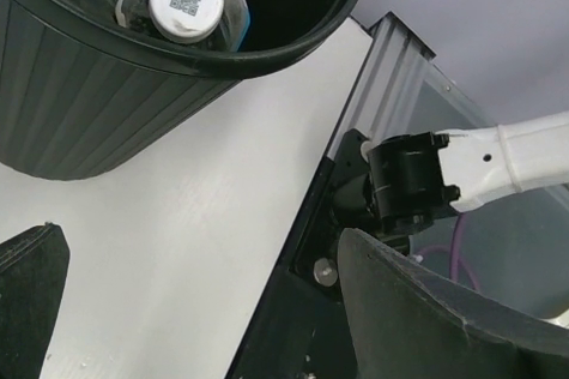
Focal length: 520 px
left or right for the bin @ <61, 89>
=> left
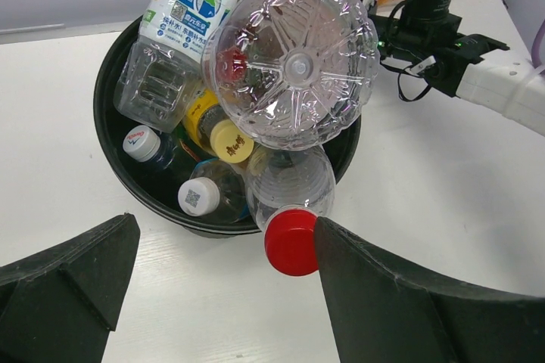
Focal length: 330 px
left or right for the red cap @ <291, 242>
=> right
